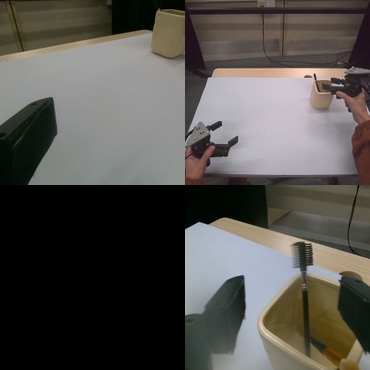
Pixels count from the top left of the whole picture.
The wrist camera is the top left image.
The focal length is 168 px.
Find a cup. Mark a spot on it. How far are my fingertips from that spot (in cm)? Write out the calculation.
Where the fingertips would meet: at (131, 103), depth ~ 11.4 cm
Cup: at (173, 33), depth ~ 41.5 cm
Forward = object depth - fingertip depth = 41.5 - 11.4 = 30.1 cm
Right of the fingertips ~ 12.9 cm
Down from the fingertips ~ -15.5 cm
Total distance = sqrt(forward**2 + right**2 + down**2) = sqrt(30.1**2 + 12.9**2 + (-15.5)**2) = 36.2 cm
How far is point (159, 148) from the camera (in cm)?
21.2
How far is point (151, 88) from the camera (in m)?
0.33
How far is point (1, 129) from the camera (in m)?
0.06
